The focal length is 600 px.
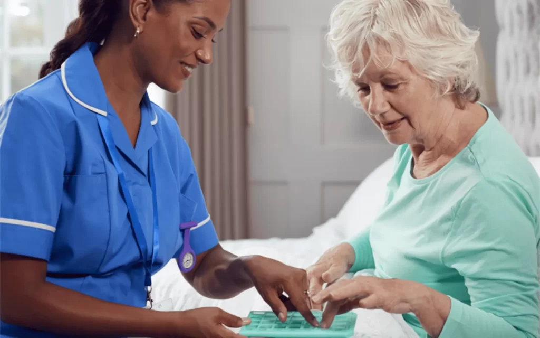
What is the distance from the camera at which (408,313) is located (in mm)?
1356

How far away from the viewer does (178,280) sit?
1.66m

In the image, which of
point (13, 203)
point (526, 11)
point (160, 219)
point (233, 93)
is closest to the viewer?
point (13, 203)

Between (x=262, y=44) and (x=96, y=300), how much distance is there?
7.72ft

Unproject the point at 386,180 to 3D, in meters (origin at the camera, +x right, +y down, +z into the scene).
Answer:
(0.44, 0.04, 2.28)

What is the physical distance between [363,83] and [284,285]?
49 centimetres

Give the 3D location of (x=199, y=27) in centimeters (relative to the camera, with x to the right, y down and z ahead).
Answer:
(-13, -27, 114)

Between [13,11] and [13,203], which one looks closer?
[13,203]

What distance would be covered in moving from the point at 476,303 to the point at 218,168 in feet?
6.91

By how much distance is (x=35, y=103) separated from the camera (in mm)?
1028

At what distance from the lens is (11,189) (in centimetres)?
98

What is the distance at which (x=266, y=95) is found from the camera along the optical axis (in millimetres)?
3199

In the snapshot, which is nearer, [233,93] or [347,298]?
[347,298]

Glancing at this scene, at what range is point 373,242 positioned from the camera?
1483 millimetres

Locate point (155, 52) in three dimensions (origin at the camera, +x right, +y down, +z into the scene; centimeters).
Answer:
(-22, -22, 115)

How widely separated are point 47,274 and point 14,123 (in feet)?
0.89

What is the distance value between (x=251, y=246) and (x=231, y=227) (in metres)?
1.17

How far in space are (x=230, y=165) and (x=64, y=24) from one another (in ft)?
4.09

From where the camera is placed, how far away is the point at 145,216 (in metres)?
1.14

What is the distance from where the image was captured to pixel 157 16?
1.13 m

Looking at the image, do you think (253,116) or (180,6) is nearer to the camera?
(180,6)

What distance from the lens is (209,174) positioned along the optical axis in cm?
313

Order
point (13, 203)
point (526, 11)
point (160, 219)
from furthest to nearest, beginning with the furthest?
1. point (526, 11)
2. point (160, 219)
3. point (13, 203)
